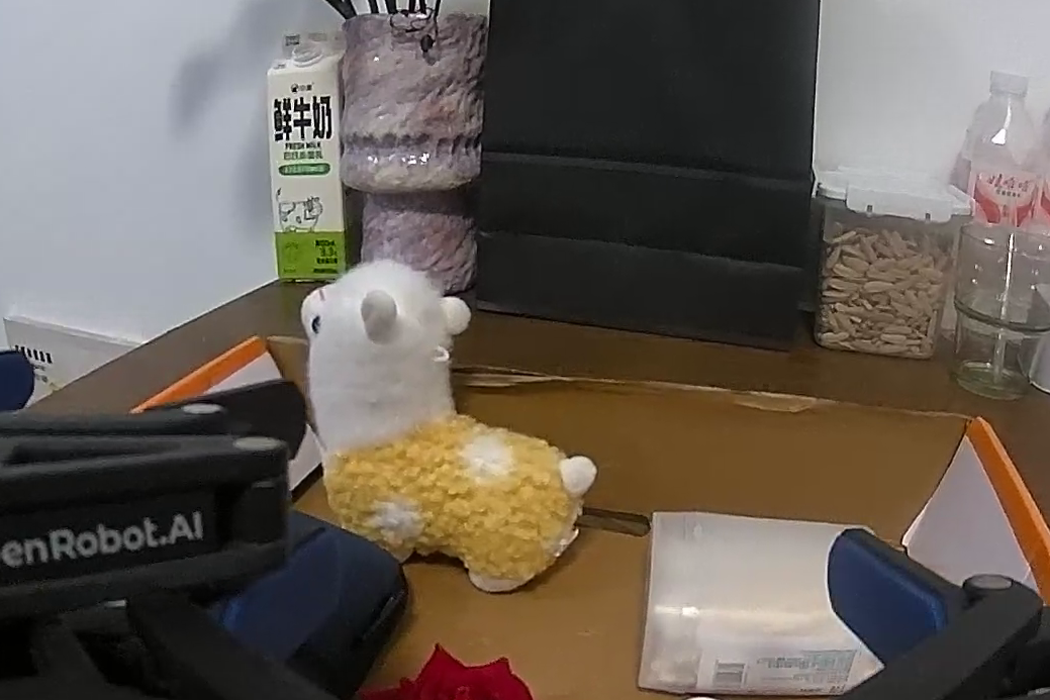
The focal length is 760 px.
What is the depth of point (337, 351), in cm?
26.9
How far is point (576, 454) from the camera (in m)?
0.325
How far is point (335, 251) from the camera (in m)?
0.667
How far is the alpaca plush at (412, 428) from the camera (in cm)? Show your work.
Real span ~ 14.0 cm
Opposite edges: (308, 296), (532, 580)
Span in the image = sqrt((532 - 308)**2 + (580 - 296)**2) = 362 px
Depth = focal length * real span / span in the image = 760 * 14.0 / 362 = 29.4 cm
